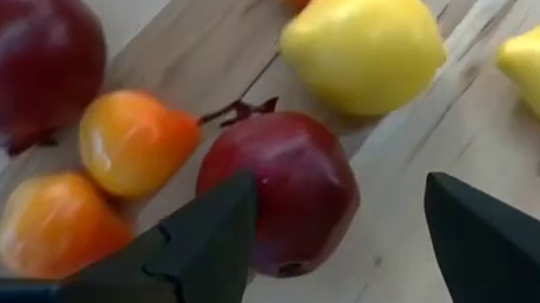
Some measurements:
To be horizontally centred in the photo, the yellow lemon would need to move left.
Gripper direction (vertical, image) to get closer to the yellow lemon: up.
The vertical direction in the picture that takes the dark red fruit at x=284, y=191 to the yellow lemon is up.
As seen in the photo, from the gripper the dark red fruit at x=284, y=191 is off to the left.
